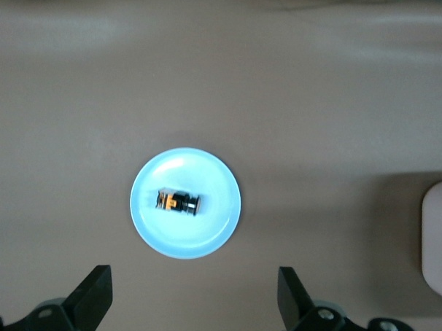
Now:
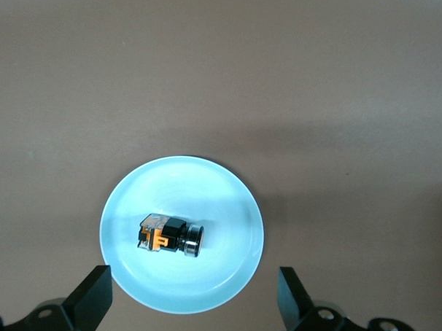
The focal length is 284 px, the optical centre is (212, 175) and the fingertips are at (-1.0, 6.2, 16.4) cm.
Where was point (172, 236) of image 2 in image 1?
[179, 200]
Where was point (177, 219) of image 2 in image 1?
[182, 191]
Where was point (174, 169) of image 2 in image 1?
[183, 157]
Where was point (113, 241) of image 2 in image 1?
[138, 205]
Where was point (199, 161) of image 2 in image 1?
[200, 153]
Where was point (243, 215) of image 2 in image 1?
[227, 191]
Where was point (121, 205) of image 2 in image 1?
[145, 180]
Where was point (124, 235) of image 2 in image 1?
[146, 202]
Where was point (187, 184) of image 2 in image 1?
[190, 168]
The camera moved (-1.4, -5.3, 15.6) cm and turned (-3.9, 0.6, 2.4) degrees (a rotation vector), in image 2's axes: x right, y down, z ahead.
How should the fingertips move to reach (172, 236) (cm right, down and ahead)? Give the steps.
In image 1: (179, 200)
Lens distortion: small
Without the rotation = (179, 200) rotated by (3.9, -0.6, -2.4) degrees = (177, 182)
Shift in y = 182 - 236 = -54 px
Pixels from centre = 182 - 175 = 7 px
Depth = (focal length · move down - pixels from centre · move ahead) / shift = (284 · (-5.3) - 7 · 15.6) / (-54) = (-1505.2 - 109.2) / (-54) = -1614.4 / (-54) = 29.9 cm
Right of the camera = (x - centre x) · depth / focal length = (172 - 212) · 29.9 / 284 = -4.2 cm
Down from the camera = (y - centre y) · depth / focal length = (236 - 175) · 29.9 / 284 = 6.4 cm
From the fingertips = (right, down, depth) - fingertips = (-4.2, 6.4, 29.9) - (-1.0, 6.2, 16.4) = (-3.2, 0.2, 13.5) cm
Between the fingers? no
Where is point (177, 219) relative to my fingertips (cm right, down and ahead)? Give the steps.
In image 1: (182, 191)
Lens distortion: small
Without the rotation = (182, 191) rotated by (3.9, -0.6, -2.4) degrees = (179, 173)
Shift in y = 173 - 219 = -46 px
Pixels from centre = 173 - 175 = -2 px
Depth = (focal length · move down - pixels from centre · move ahead) / shift = (284 · (-5.3) - (-2) · 15.6) / (-46) = (-1505.2 - (-31.2)) / (-46) = -1474 / (-46) = 32.0 cm
Right of the camera = (x - centre x) · depth / focal length = (177 - 212) · 32.0 / 284 = -3.9 cm
Down from the camera = (y - centre y) · depth / focal length = (219 - 175) · 32.0 / 284 = 5.0 cm
From the fingertips = (right, down, depth) - fingertips = (-3.9, 5.0, 32.0) - (-1.0, 6.2, 16.4) = (-2.9, -1.2, 15.6) cm
Between the fingers? no
